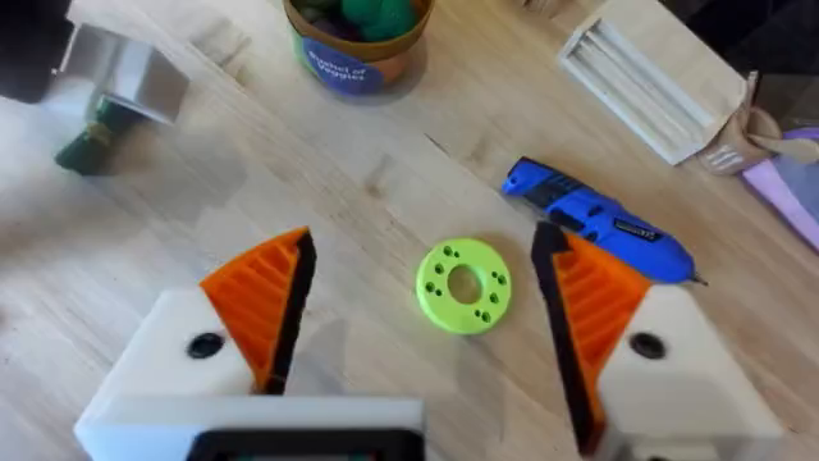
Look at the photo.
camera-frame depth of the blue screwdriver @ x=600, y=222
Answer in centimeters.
Somewhere near 45.1 cm.
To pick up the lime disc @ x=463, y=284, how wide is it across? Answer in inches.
I'd say 3.5 in.
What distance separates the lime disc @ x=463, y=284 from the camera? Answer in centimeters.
44.0 cm.
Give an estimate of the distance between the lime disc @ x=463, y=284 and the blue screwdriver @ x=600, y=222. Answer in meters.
Roughly 0.146 m.
